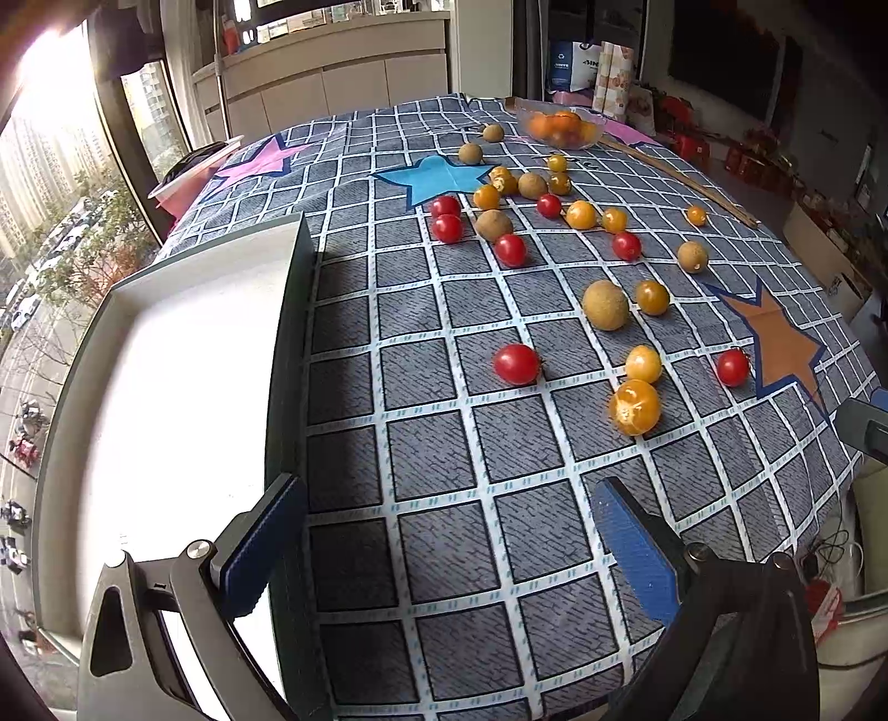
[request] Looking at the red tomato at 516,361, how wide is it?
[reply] About 22 millimetres.
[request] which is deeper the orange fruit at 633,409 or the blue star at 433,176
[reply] The blue star.
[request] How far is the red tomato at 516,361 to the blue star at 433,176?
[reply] About 244 millimetres.
